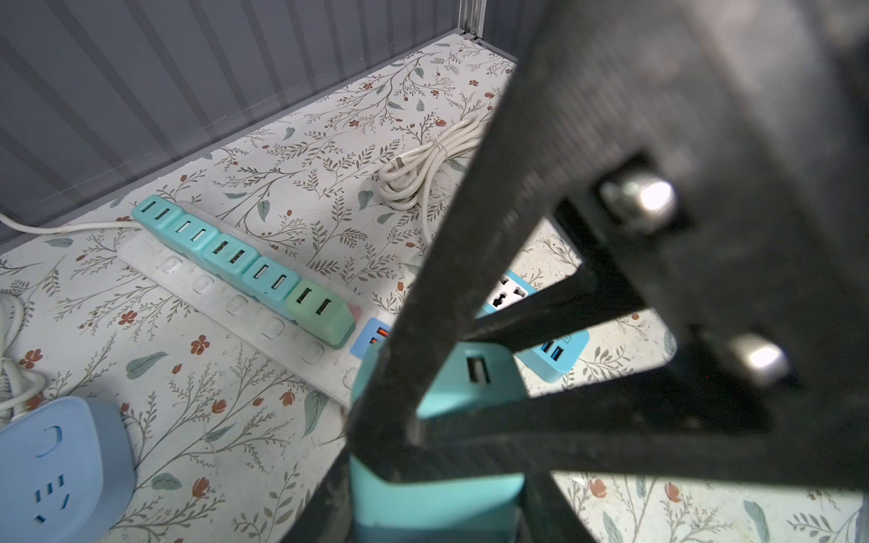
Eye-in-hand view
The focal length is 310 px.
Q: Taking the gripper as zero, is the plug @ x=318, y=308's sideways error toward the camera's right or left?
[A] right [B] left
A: [B]
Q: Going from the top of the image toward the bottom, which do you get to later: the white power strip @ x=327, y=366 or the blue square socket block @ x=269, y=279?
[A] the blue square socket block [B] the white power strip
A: [B]
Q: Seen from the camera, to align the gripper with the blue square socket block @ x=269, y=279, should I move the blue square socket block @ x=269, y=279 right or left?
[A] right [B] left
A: [A]
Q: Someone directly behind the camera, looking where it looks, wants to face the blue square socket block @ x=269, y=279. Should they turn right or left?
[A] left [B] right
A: [A]
